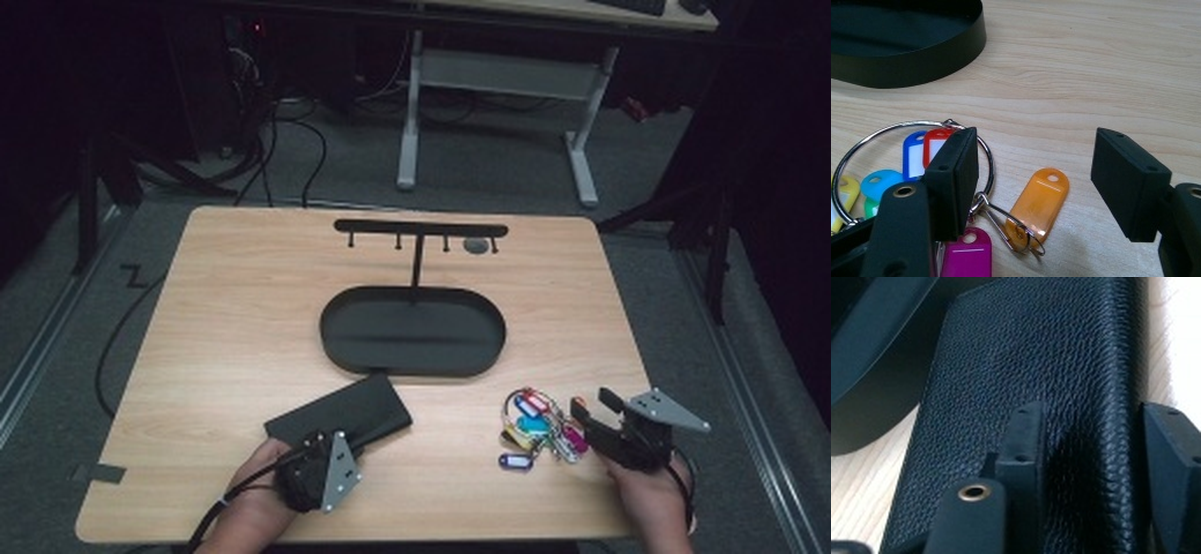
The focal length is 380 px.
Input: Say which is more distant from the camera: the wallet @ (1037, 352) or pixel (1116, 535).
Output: the wallet @ (1037, 352)
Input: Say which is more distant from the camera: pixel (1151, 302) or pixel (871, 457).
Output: pixel (871, 457)
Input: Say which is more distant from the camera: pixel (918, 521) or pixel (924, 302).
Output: pixel (924, 302)
